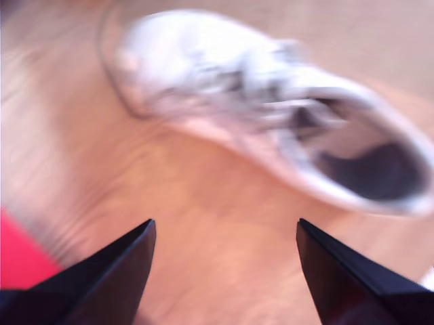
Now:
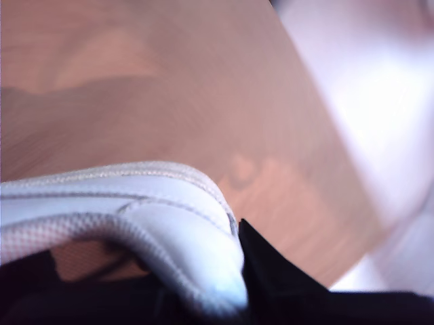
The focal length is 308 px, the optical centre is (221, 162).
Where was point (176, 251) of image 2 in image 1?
moved
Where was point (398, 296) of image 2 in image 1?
on the gripper
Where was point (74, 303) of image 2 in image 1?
on the gripper
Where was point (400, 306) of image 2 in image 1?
on the gripper
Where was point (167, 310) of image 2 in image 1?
on the gripper
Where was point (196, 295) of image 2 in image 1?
moved
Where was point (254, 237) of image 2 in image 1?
on the gripper
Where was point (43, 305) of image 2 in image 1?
on the gripper
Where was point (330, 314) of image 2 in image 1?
on the gripper
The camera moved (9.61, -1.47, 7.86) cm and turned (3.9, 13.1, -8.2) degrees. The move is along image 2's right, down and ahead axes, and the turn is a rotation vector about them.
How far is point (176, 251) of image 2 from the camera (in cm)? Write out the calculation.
In image 1: it moved, so can't triangulate
Depth ≈ 8.2 cm
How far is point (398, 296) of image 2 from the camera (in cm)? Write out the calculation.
In image 1: it moves with the camera, so can't triangulate
Depth ≈ 5.6 cm
